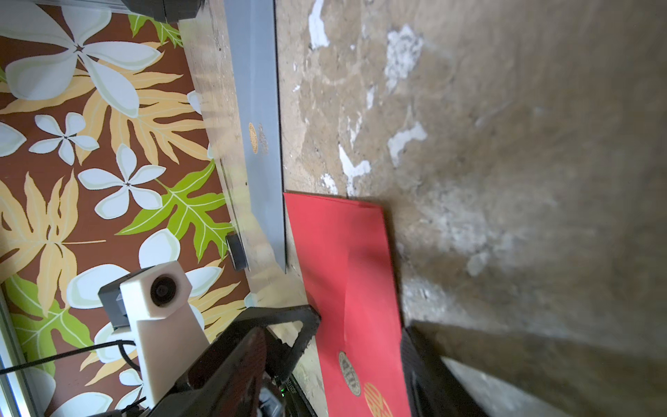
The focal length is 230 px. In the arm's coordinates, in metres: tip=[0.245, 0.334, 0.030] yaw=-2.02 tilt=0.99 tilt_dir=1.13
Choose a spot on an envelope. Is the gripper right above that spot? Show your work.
Envelope: at (339, 230)
Spot straight below the gripper: (375, 314)
Gap right in the image ≈ -0.030 m
Gap up in the image ≈ 0.025 m
Image right, in the arm's axes = (cos(yaw), sin(yaw)) = (cos(-2.02), sin(-2.02)) = (-0.434, -0.901)
Image up, in the arm's axes = (-sin(yaw), cos(yaw)) = (0.901, -0.434)
Move = gap right × image right + gap up × image up = -0.030 × (-0.434, -0.901) + 0.025 × (0.901, -0.434) = (0.036, 0.016) m
Goal = tip + move = (0.245, 0.334) + (0.036, 0.016) = (0.281, 0.350) m
Length of the move = √(0.036² + 0.016²) = 0.039 m
Lined up (within 0.02 m)? 0.039 ≥ 0.02, so no
